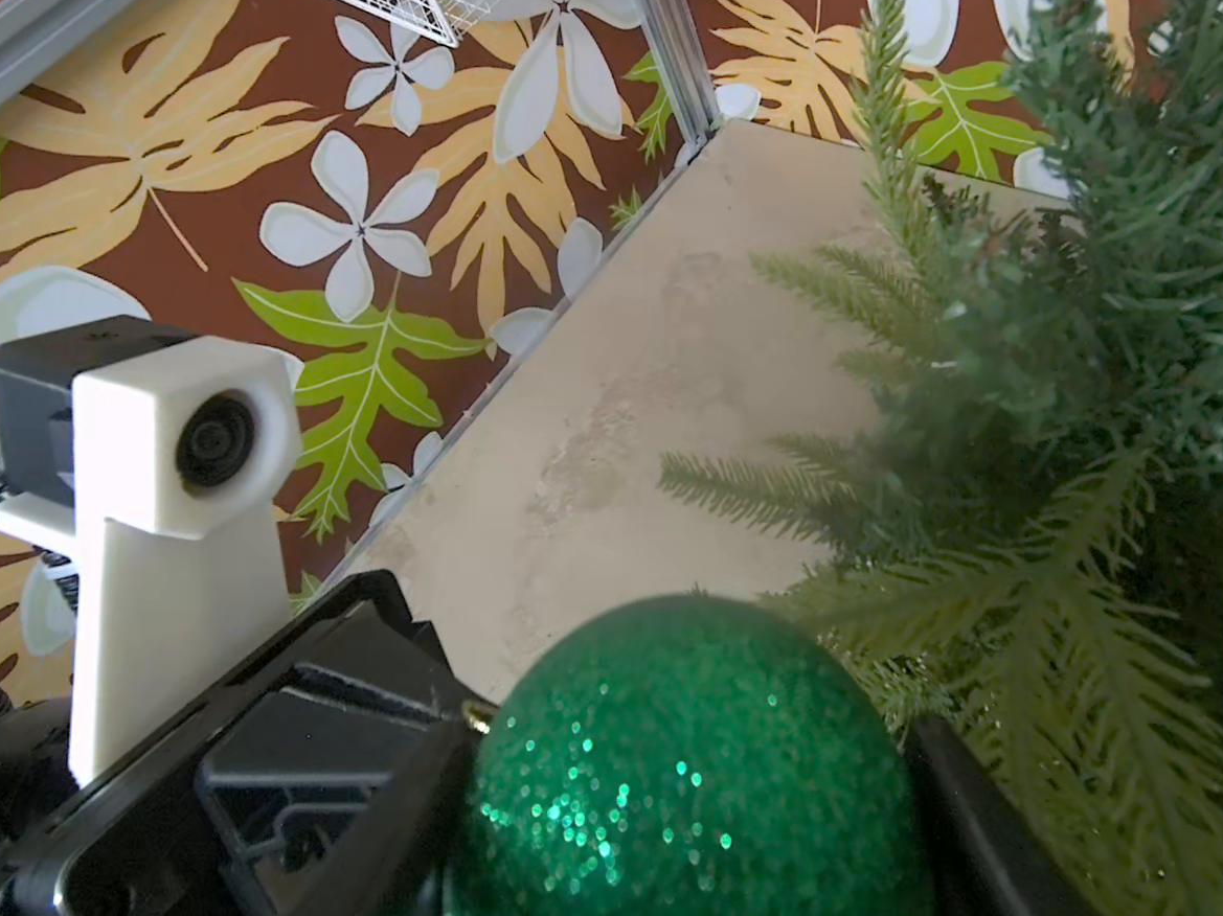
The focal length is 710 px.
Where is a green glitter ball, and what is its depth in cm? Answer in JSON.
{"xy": [692, 827], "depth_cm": 6.8}
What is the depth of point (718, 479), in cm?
24.1
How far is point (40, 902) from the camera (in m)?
0.12
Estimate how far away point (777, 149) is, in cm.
74.3
